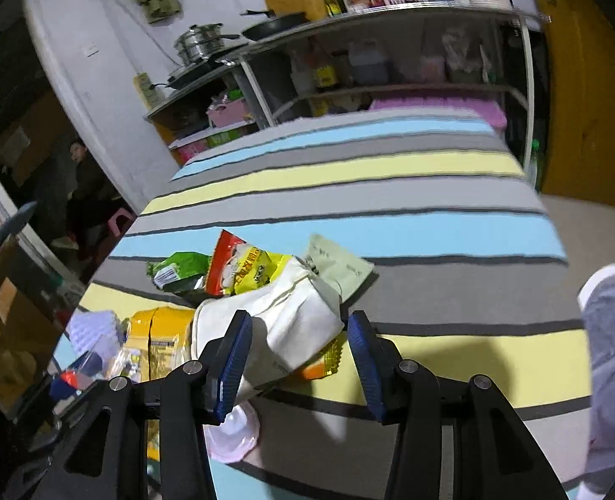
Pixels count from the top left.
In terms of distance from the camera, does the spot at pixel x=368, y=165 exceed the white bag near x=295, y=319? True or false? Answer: true
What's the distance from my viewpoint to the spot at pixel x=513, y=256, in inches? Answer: 5.6in
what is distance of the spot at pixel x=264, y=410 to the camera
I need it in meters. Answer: 0.132m
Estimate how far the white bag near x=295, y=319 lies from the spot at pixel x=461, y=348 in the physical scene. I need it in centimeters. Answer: 9.6cm
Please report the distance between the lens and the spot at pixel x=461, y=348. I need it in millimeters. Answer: 120mm
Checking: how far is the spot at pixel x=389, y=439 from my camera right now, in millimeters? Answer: 101mm
